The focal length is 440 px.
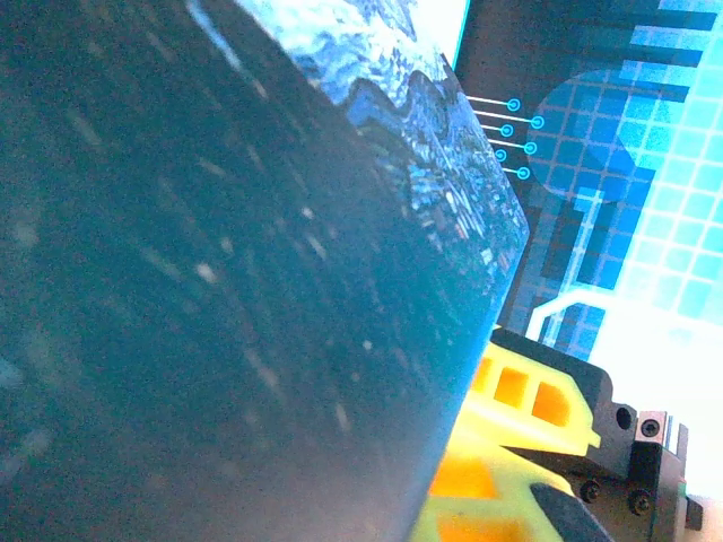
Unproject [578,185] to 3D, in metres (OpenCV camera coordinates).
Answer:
(0.314, -0.122, 0.631)

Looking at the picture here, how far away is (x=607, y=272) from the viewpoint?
0.636 metres

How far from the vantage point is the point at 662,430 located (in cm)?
14.1

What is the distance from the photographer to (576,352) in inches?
26.31

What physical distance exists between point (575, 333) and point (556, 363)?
0.606 metres

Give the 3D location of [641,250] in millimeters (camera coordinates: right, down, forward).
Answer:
(395, -29, 615)

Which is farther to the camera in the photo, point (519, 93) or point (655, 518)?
point (519, 93)

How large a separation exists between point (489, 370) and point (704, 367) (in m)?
0.666

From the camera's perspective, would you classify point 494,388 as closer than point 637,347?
Yes

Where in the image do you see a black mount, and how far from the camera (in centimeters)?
(616, 478), 13.0 centimeters

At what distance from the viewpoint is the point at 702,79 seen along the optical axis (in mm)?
560

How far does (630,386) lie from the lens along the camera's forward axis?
25.52 inches

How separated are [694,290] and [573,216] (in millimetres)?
187

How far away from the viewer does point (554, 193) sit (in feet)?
2.114

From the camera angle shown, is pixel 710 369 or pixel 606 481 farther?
pixel 710 369

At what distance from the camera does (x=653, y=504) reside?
0.121 metres

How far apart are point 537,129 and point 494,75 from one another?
10.3 centimetres

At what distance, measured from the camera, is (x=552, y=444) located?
0.118 meters
